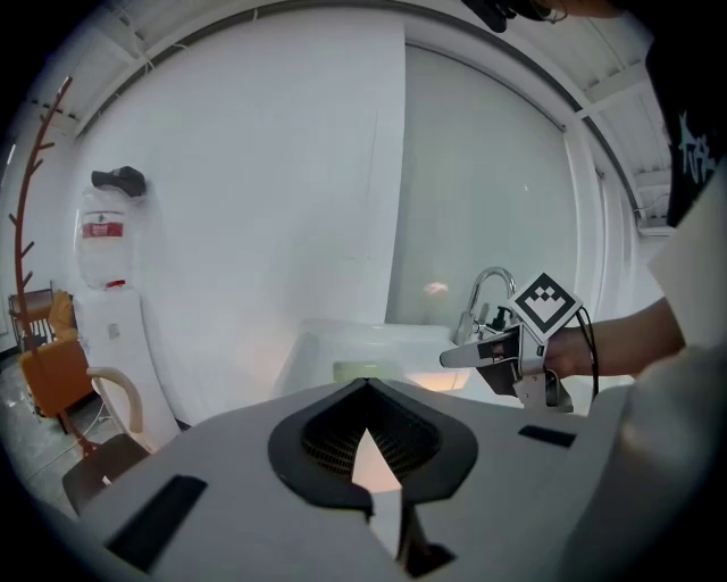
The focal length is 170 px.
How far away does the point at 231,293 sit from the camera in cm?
48.3

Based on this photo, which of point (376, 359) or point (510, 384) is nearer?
point (510, 384)

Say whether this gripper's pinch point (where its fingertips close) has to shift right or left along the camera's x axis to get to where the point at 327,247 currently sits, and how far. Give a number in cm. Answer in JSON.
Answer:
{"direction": "left", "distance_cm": 11.2}

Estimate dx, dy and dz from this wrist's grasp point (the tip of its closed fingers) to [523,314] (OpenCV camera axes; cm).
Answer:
(17.3, -2.7, 4.2)

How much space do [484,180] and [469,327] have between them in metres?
0.703

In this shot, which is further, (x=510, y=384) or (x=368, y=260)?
(x=368, y=260)

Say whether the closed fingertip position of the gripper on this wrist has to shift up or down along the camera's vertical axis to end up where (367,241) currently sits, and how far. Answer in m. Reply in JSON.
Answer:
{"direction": "up", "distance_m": 0.199}

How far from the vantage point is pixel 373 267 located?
50.5 cm

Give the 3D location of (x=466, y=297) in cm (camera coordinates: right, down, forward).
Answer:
(46.6, 2.9, 70.8)

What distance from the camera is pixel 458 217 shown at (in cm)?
65.1

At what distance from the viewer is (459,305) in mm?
710

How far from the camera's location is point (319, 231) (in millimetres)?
477

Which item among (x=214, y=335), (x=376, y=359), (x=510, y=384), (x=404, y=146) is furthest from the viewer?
(x=404, y=146)

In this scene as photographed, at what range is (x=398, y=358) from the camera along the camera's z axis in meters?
0.443

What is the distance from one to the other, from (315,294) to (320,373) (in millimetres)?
243

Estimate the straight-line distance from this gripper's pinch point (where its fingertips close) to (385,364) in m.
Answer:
0.334

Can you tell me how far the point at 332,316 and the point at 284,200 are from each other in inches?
15.10

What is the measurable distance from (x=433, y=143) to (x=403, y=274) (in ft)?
2.013

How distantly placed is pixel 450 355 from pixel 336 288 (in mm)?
360

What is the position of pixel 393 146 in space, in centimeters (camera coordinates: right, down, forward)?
(9.7, -46.4, 44.8)

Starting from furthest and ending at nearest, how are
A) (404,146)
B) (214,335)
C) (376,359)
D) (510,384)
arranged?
1. (404,146)
2. (214,335)
3. (376,359)
4. (510,384)

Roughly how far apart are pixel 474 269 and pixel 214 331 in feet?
3.555

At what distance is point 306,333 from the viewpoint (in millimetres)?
472

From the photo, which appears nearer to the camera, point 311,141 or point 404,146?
point 311,141

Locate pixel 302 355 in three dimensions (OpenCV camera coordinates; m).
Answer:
(-0.141, 0.150, 0.373)

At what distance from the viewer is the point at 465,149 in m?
0.604

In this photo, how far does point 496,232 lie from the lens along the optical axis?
0.677m
